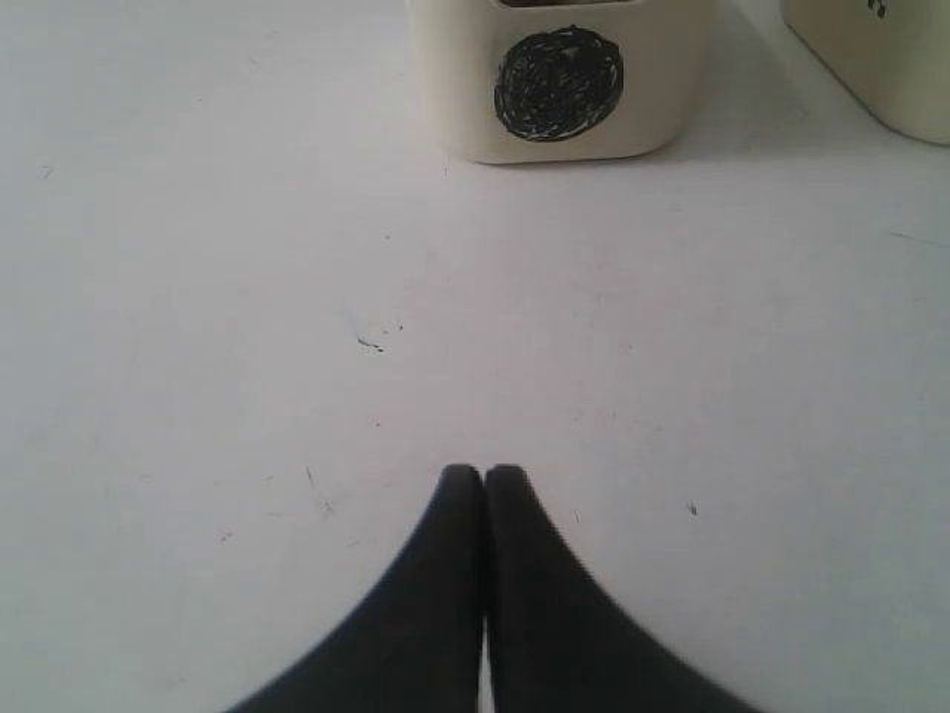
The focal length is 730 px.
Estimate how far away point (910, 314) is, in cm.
32.6
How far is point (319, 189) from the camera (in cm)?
41.9
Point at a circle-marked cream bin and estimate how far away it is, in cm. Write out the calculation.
Location: (566, 80)
Edges: (423, 81), (695, 81)
Apparent size = 695 - 423 = 272 px
True size ≈ 14.9 cm
Distance from the camera = focal length · true size / apparent size = 730 · 14.9 / 272 = 40.0 cm
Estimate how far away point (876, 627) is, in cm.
22.4
